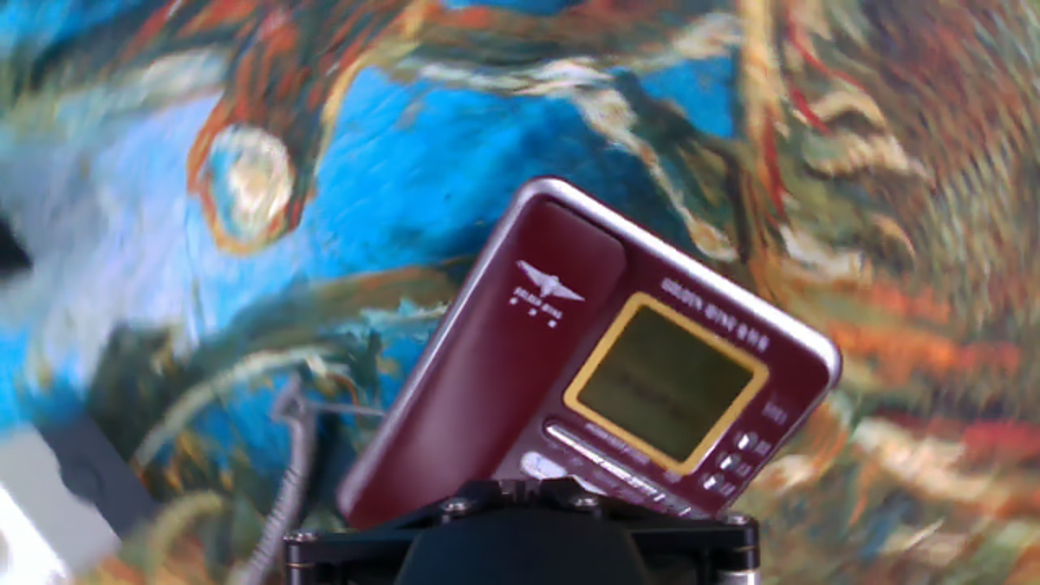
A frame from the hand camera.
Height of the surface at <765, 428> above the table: 6 centimeters.
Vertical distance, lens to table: 39 centimeters.
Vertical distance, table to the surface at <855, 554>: 0 centimeters.
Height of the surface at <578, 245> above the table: 6 centimeters.
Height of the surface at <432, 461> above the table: 4 centimeters.
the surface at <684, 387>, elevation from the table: 6 centimeters.
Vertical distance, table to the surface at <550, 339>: 6 centimeters.
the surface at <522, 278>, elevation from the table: 6 centimeters.
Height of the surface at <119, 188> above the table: 0 centimeters.
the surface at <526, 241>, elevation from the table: 6 centimeters.
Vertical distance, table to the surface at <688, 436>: 5 centimeters.
